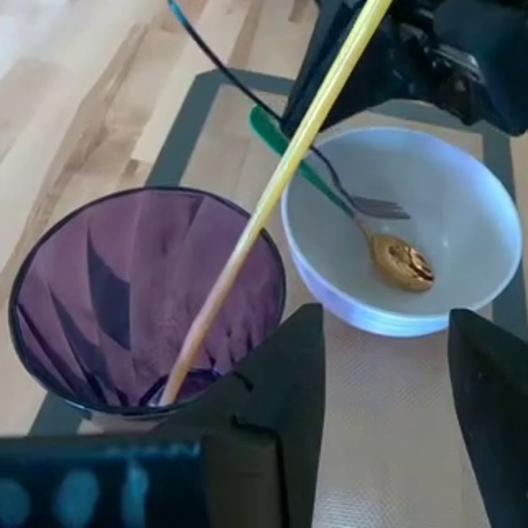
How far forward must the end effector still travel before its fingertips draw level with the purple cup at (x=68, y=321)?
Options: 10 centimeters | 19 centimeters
10 centimeters
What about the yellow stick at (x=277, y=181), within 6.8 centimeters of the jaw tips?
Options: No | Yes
No
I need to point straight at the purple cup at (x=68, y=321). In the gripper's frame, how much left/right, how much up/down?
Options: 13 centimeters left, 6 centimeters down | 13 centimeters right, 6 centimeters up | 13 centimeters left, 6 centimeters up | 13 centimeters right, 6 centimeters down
13 centimeters left, 6 centimeters down
